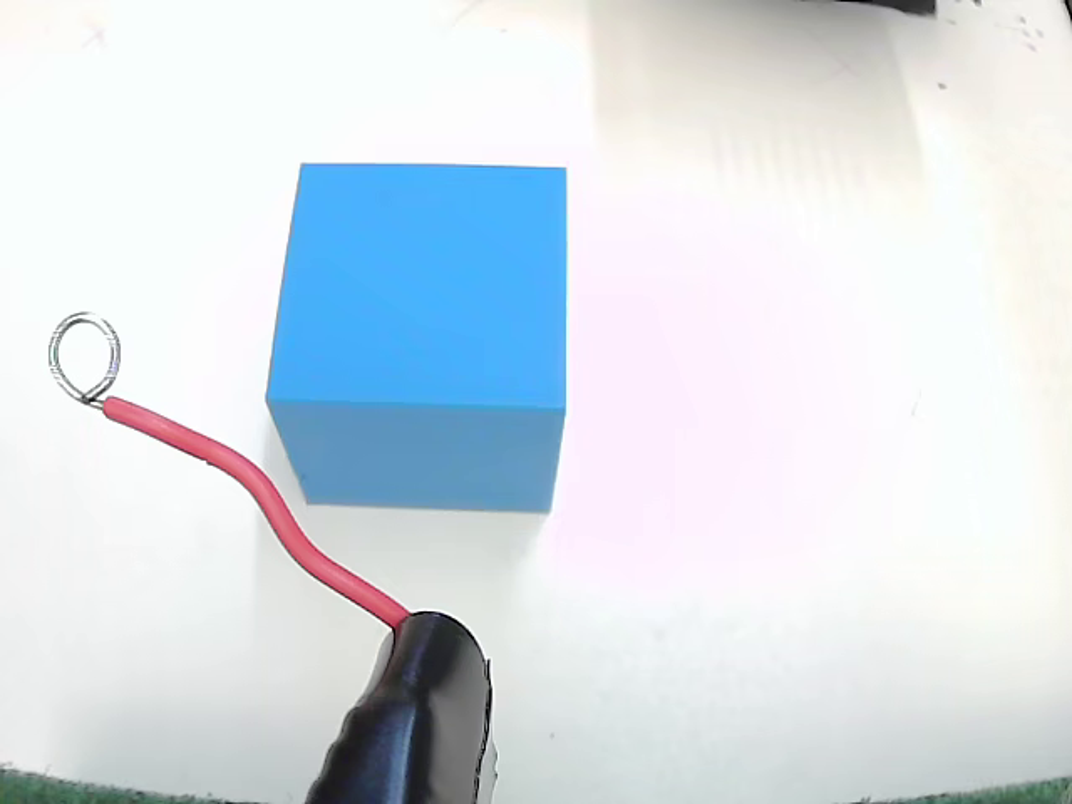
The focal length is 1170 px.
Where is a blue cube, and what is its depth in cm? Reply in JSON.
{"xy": [419, 327], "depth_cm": 20.6}
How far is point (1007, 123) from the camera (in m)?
0.320
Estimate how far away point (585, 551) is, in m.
0.250
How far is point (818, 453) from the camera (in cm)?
26.5
